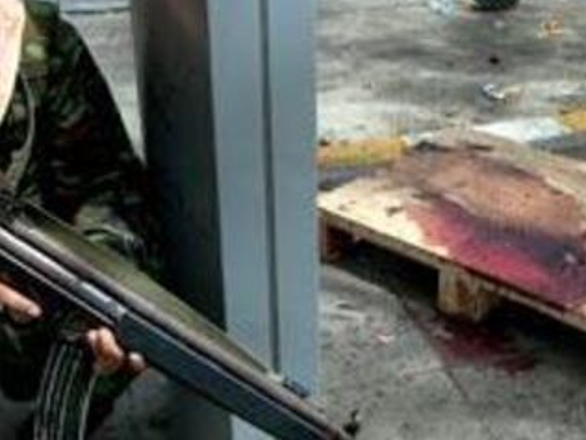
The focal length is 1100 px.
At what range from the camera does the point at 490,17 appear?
564 centimetres

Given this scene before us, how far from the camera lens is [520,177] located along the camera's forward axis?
3280mm

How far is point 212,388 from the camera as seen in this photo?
71.8 inches

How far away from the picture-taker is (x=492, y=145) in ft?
11.6

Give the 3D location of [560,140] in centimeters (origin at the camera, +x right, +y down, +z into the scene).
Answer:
(102, -30, 413)

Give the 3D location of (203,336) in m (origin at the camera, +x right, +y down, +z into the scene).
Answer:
(-0.15, 0.19, 1.82)

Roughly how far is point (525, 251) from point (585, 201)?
361mm

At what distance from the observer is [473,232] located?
3.01 metres

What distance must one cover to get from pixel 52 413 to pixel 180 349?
16.4 inches

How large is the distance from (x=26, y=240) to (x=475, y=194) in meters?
1.69

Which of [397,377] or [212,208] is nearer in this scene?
[212,208]

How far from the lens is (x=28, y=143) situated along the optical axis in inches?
82.0

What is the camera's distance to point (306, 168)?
187cm

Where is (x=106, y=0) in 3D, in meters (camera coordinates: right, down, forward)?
(-0.98, -1.16, 5.84)

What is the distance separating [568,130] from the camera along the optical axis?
4.20 m

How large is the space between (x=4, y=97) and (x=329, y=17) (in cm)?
386

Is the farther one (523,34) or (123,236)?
(523,34)

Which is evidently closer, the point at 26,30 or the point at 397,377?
the point at 26,30

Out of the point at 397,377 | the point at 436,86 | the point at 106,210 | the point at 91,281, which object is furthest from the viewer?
the point at 436,86

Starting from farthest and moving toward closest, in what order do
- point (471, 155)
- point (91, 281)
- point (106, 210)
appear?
point (471, 155) → point (106, 210) → point (91, 281)

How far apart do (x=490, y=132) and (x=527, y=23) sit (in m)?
1.65

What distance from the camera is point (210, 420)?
215cm

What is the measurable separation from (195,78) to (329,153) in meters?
2.27
